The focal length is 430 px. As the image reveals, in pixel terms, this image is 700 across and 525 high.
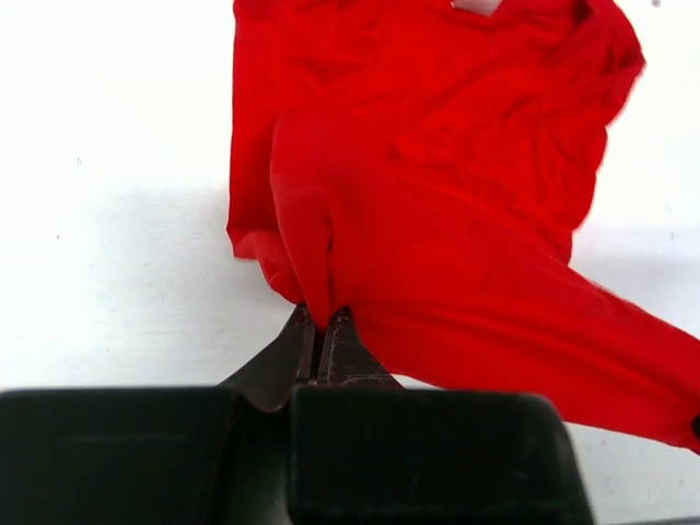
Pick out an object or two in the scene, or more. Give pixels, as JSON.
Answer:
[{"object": "shirt", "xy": [438, 198]}]

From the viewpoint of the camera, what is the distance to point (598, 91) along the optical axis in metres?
0.300

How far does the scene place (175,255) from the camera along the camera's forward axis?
0.977ft

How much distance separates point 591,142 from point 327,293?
27.2cm

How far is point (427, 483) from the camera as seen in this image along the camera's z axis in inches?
1.19

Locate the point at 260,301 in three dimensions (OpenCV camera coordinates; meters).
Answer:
(-0.060, 0.026, 0.317)

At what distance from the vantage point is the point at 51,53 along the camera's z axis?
252mm

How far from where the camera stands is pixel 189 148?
27.9cm

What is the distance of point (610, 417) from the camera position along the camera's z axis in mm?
187

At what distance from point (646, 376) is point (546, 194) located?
0.571 feet

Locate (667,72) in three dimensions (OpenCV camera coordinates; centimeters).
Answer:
(24.3, -14.5, 31.7)

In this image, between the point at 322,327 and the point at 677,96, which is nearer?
the point at 322,327

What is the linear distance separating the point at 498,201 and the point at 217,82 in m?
0.210

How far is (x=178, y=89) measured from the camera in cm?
26.8

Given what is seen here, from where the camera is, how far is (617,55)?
0.294 meters

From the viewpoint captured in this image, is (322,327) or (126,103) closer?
(322,327)

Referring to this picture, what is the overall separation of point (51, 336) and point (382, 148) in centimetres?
26.6

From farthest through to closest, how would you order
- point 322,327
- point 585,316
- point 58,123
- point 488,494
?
1. point 58,123
2. point 585,316
3. point 322,327
4. point 488,494
